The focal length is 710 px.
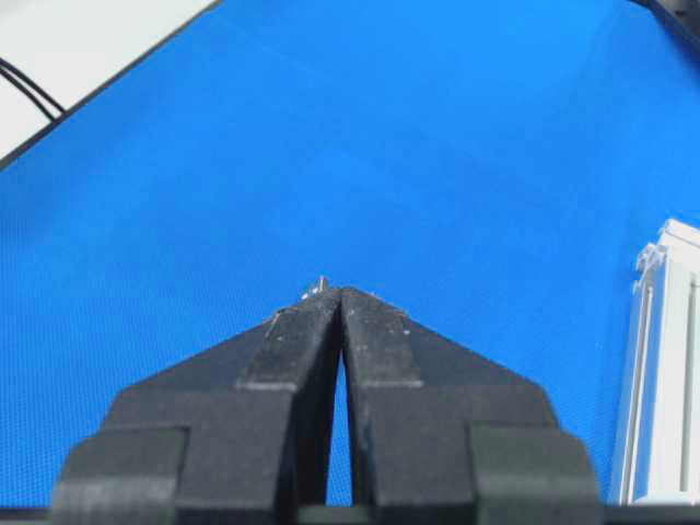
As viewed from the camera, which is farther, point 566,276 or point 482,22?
point 482,22

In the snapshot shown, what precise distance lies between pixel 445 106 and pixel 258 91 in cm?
10.3

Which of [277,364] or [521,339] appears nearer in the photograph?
[277,364]

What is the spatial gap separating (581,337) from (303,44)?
0.726 ft

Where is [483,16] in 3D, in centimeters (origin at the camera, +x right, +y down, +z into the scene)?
(9.1, -16.8, 46.6)

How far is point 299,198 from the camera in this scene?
320mm

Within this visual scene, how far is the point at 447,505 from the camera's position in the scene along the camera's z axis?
0.076 metres

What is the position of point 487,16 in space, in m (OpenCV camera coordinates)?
(0.093, -0.168, 0.467)

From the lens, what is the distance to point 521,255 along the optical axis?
0.328m

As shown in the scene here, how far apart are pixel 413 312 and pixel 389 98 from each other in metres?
0.143

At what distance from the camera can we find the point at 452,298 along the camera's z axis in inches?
11.87

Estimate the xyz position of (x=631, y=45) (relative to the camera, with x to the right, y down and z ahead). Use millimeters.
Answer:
(196, -156, 486)

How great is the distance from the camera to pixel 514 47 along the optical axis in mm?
449

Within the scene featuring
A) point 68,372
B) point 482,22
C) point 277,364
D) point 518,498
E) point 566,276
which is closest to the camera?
point 518,498

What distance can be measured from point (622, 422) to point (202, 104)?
0.778 ft

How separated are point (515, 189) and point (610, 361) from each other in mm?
102

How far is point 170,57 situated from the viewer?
367 mm

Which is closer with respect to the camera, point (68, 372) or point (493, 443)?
point (493, 443)

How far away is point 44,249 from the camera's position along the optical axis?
0.272 m

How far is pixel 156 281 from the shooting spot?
274mm

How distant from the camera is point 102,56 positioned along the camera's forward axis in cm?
35.9

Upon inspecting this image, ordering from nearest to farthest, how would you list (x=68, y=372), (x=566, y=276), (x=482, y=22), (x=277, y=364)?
(x=277, y=364)
(x=68, y=372)
(x=566, y=276)
(x=482, y=22)

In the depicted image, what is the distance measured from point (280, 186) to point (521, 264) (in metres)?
0.115
